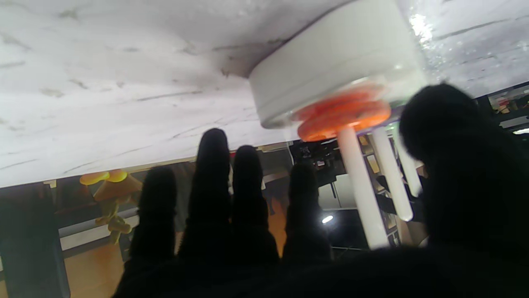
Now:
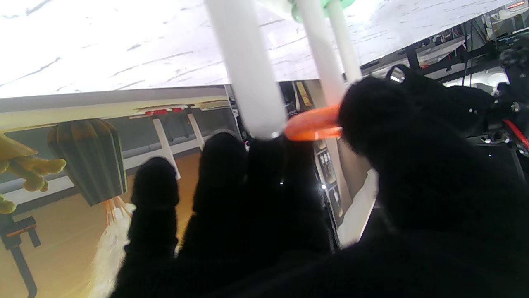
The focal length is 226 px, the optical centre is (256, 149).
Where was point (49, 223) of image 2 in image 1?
hidden
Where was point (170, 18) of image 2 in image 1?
hidden
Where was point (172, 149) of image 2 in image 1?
hidden
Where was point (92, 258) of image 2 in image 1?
hidden
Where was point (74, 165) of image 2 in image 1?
hidden
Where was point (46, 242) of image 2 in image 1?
hidden
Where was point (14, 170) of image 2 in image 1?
[134, 201]
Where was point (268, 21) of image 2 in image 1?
hidden
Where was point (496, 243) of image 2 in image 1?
on the gripper
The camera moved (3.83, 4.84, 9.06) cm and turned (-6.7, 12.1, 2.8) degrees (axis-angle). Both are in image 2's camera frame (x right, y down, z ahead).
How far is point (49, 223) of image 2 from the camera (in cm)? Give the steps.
Same point in image 1: hidden, so can't triangulate
Estimated depth ~ 44.8 cm
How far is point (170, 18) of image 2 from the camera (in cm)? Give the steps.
Same point in image 1: hidden, so can't triangulate
Estimated depth ~ 19.3 cm
